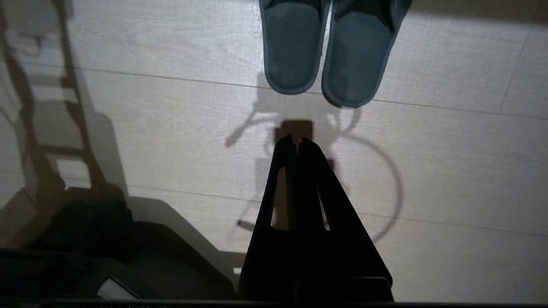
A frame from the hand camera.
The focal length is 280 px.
(1) What's the z-distance of the point at (230, 78) from the camera?
[A] 42.3 centimetres
[B] 19.5 centimetres
Solution: A
(2) What distance is the point at (13, 208) from the camera at?
[A] 92.8 centimetres
[B] 52.4 centimetres
Solution: B
(3) Do you think the point at (304, 48) or the point at (113, 166) is closer to the camera?
[A] the point at (304, 48)
[B] the point at (113, 166)
Solution: A
(4) Could you estimate how far the point at (37, 162) is from the camera?
[A] 49.1 centimetres
[B] 31.2 centimetres
Solution: A
